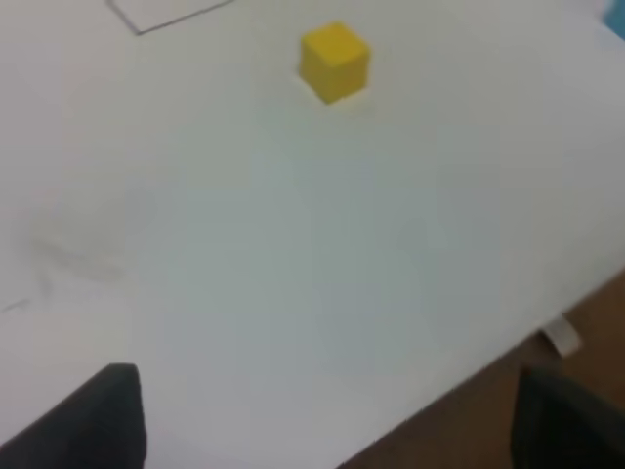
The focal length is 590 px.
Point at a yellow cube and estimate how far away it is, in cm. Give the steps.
Location: (334, 61)
Edges: (319, 27), (349, 95)
Span in pixels = √((349 - 319)² + (95 - 27)²) = 74 px
True span ≈ 5.6 cm
Depth = focal length × true span / span in pixels = 590 × 5.6 / 74 = 44.6 cm
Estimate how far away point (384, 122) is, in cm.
44.9
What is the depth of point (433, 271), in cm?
38.3
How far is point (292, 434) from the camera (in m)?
0.323
